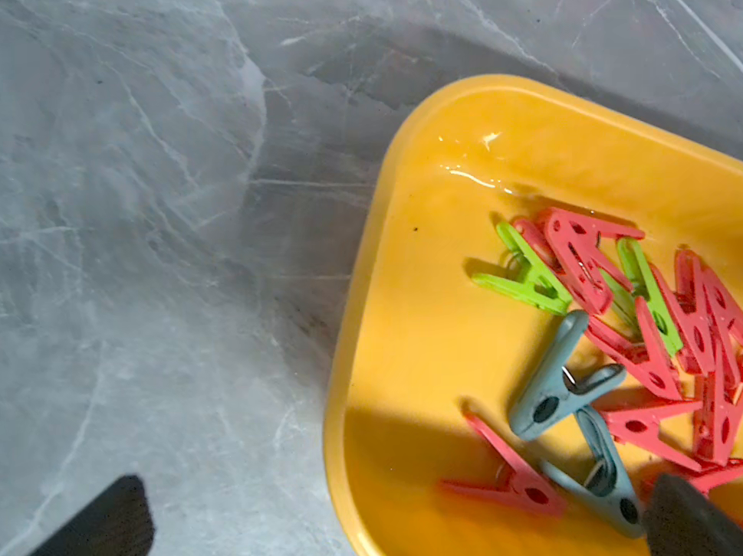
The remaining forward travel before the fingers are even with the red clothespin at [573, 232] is 140 mm.
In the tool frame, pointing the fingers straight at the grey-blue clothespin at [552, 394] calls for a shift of 61 mm right and 77 mm down.
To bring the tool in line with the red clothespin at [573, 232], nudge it right.
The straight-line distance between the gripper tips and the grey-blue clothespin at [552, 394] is 141 mm.
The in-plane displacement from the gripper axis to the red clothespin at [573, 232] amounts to 74 mm right and 25 mm down.
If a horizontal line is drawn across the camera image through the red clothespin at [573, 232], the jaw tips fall below it.
